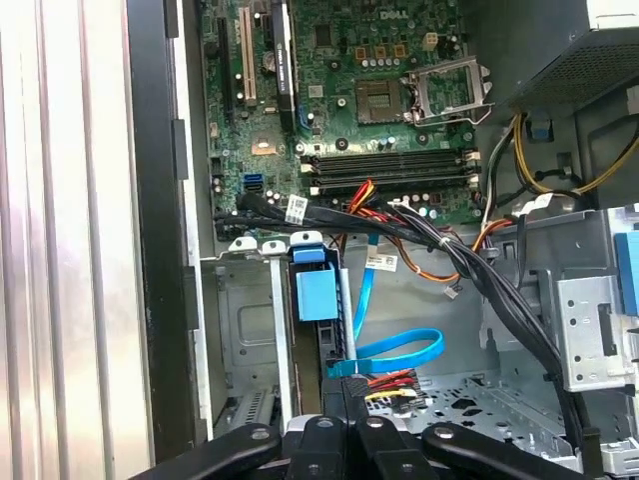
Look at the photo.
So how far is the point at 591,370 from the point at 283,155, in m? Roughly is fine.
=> 0.27 m
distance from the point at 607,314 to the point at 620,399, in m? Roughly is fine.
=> 0.05 m
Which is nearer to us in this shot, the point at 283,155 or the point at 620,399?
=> the point at 620,399
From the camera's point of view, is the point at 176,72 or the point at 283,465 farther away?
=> the point at 176,72
